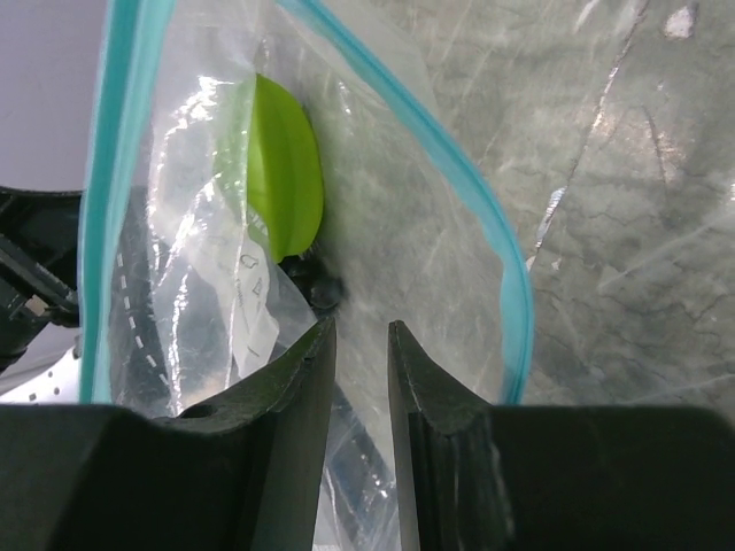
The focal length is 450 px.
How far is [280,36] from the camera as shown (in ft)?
0.809

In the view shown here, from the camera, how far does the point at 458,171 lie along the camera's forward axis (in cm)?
15.2

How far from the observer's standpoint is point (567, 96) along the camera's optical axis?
11.0cm

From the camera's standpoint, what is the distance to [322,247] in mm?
277

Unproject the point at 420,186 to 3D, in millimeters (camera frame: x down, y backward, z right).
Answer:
(-33, -173, 17)

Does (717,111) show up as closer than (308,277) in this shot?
Yes

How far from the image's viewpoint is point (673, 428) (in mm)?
32

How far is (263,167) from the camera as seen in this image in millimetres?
224

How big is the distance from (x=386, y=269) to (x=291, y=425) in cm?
13.3

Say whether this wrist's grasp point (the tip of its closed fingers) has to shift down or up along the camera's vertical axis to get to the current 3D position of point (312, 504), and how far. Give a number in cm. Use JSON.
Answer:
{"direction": "down", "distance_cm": 4.0}

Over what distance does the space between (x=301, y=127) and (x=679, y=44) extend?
0.607ft

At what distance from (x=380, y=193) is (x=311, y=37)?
0.087 metres

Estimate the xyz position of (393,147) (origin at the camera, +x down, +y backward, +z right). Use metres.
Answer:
(-0.051, -0.182, 0.007)

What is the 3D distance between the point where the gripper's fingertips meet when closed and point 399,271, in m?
0.060

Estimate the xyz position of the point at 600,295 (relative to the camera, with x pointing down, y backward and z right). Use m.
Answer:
(0.006, -0.116, 0.058)

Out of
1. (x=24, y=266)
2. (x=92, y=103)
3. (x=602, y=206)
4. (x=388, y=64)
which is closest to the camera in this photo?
(x=602, y=206)

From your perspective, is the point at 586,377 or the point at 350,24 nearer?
the point at 586,377

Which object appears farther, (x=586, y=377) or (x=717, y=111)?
(x=586, y=377)

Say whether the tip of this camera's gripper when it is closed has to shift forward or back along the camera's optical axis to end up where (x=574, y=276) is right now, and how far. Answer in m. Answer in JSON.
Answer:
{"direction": "back", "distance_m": 0.028}

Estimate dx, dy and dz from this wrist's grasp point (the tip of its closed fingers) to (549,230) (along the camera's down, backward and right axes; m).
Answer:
(-0.030, 0.024, 0.053)

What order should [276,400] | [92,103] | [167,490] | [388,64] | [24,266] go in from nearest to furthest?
1. [167,490]
2. [276,400]
3. [388,64]
4. [24,266]
5. [92,103]

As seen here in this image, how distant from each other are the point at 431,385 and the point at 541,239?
0.062 meters

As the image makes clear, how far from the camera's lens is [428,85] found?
0.154 metres

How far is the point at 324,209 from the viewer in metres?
0.260

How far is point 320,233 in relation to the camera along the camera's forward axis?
274 millimetres

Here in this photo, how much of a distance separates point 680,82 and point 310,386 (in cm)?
10.1

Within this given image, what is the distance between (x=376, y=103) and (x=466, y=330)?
0.322ft
